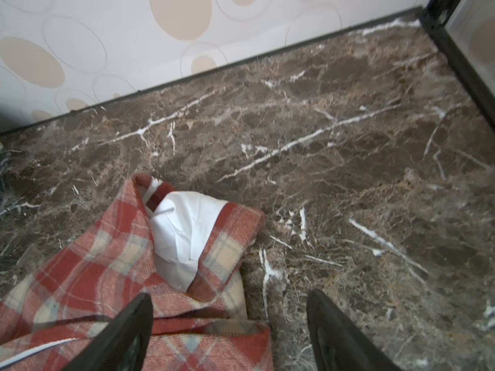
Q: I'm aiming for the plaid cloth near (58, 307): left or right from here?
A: left
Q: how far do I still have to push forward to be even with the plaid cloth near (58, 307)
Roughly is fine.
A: approx. 10 centimeters
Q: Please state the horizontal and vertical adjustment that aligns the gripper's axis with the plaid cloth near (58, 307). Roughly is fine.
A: left: 20 centimeters, down: 14 centimeters
